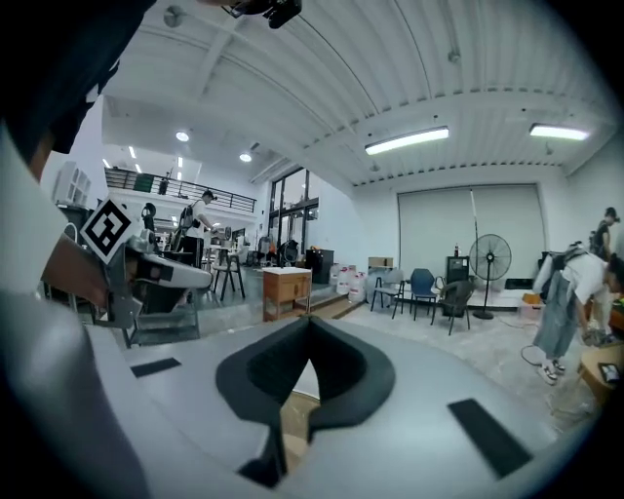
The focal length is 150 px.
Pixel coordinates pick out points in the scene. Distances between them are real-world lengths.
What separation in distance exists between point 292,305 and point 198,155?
25.512 feet

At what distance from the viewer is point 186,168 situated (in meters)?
5.175

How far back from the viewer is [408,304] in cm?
258.7

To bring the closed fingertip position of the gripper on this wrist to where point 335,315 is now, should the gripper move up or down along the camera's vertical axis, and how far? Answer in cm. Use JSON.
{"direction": "down", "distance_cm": 93.4}

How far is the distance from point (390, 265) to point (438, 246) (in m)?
1.096

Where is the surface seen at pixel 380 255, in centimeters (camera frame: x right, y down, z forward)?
(158.3, 19.2, 321.9)

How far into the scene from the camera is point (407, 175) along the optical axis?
9.194 ft

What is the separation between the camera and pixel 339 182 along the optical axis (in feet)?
10.584

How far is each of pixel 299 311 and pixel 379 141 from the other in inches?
103.38

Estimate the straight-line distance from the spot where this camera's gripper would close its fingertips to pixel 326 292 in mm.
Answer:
2905

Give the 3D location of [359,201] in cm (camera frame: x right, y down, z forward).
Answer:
(122.5, -121.7, 365.0)

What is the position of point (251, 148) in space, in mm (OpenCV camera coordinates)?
(-2474, -3989, 4990)

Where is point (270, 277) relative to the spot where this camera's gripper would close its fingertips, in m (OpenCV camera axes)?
(-0.512, 0.315, 1.646)

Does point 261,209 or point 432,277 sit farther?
point 261,209

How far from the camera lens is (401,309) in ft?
7.732

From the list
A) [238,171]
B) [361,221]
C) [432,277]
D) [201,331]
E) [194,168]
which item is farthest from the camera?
[238,171]

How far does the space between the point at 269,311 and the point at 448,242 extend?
3.471 meters

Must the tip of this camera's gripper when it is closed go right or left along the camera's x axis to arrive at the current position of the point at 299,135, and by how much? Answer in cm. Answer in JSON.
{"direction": "left", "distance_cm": 19.5}

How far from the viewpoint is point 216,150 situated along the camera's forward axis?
5.115 m

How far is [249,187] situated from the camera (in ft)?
24.161

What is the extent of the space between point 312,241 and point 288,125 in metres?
3.554

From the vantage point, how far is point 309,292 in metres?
1.986

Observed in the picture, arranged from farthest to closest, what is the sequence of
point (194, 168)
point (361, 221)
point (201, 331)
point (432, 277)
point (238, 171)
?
1. point (238, 171)
2. point (194, 168)
3. point (361, 221)
4. point (432, 277)
5. point (201, 331)

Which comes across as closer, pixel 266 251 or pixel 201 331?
pixel 201 331

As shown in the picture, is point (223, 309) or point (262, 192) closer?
point (223, 309)

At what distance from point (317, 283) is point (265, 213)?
15.947ft

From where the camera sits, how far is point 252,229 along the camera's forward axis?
7204 millimetres
